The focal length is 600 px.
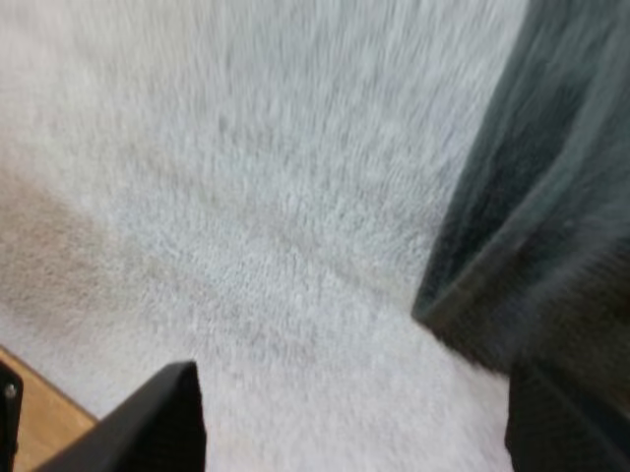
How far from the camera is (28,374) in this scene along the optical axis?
0.364m

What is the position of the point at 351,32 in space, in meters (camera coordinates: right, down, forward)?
(0.010, -0.075, 0.212)

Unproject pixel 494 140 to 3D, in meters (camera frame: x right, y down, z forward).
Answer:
(0.055, -0.034, 0.193)

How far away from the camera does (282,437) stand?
26.6cm

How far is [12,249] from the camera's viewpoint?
0.349 metres

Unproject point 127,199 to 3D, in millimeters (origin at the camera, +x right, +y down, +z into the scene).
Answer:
(-94, -22, 291)

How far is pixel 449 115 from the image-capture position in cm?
19.9

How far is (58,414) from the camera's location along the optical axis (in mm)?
353

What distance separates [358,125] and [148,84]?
0.108m

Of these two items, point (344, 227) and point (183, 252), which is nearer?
point (344, 227)

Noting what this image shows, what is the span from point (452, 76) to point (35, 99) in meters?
0.225

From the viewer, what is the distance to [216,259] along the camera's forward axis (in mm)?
268

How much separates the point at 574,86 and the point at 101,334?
0.256m

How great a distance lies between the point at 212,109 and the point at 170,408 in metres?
0.189

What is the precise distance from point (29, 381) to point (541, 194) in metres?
0.317

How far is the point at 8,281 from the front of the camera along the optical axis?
0.356 m

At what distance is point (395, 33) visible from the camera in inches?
8.02

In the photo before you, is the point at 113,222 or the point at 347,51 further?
the point at 113,222

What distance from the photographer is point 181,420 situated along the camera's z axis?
88 millimetres

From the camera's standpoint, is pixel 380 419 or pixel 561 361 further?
pixel 380 419

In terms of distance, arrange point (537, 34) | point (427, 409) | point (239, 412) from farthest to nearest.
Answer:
1. point (239, 412)
2. point (427, 409)
3. point (537, 34)

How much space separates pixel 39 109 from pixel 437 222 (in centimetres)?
22.3

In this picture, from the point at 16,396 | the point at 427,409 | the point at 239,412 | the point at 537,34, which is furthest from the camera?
the point at 16,396
